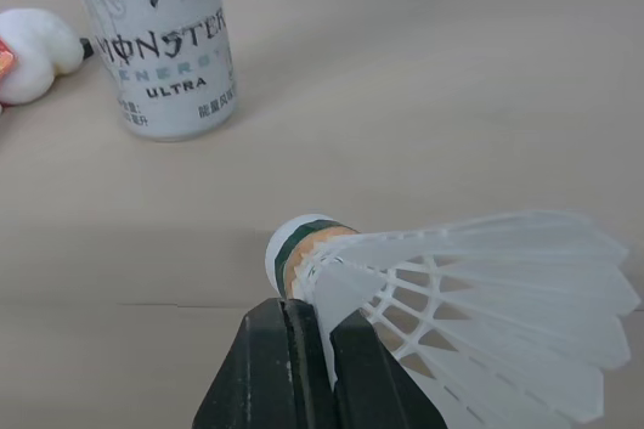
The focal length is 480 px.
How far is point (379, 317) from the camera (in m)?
0.119
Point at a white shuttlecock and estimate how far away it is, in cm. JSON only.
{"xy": [453, 281], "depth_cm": 11.5}
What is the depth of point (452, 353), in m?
0.110
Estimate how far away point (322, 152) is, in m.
0.181
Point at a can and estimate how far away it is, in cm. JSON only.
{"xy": [159, 26], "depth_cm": 18.0}
